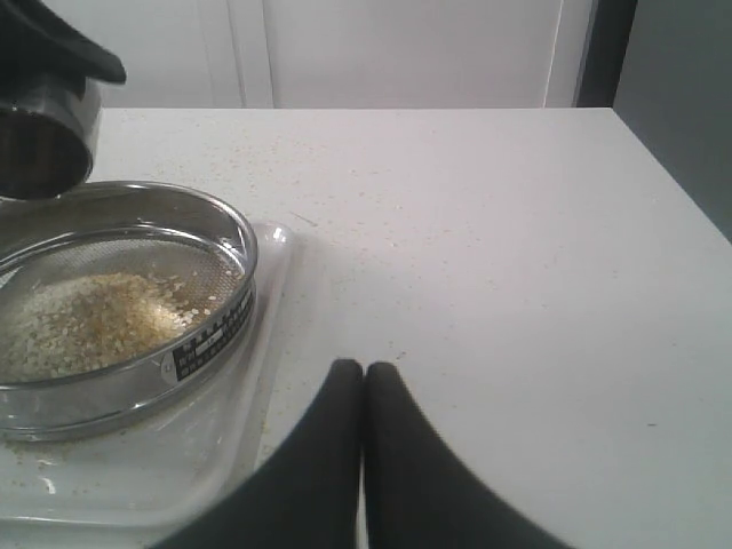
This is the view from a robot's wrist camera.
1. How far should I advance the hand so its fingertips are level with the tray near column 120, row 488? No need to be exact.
0.13 metres
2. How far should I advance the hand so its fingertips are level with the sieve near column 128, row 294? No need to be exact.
0.28 metres
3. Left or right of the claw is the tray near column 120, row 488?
left
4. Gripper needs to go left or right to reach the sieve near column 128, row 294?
left
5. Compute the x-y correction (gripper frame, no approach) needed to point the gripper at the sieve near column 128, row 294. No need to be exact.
left: 0.17 metres / down: 0.11 metres
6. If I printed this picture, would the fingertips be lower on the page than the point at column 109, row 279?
yes
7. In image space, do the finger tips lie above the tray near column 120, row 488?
yes
